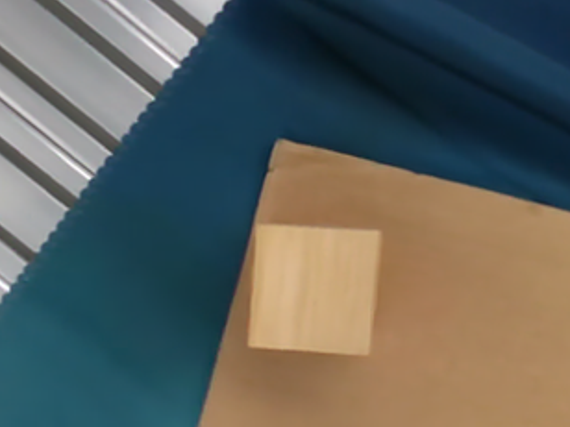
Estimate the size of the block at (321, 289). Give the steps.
True size ~ 6.0 cm
Edges: (253, 286), (376, 293)
Size in pixels = sqrt((376 - 253)**2 + (293 - 286)**2) = 123 px
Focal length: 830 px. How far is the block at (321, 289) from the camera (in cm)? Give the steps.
Distance = focal length * true size / size in pixels = 830 * 6.0 / 123 = 40.5 cm
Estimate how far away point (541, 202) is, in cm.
45.3
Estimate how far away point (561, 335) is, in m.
0.45
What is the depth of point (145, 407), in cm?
47.8
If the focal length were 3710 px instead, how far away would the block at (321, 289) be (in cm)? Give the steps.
Distance = focal length * true size / size in pixels = 3710 * 6.0 / 123 = 181.0 cm
